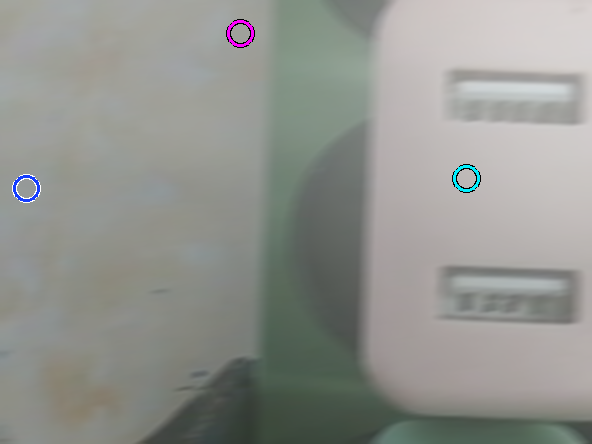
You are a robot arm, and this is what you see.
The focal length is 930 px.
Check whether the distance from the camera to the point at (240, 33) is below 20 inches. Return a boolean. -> True
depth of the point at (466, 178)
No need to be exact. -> Approximately 3 inches
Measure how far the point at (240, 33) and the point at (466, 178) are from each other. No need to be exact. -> Approximately 4 inches
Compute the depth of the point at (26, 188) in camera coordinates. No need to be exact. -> Approximately 7 inches
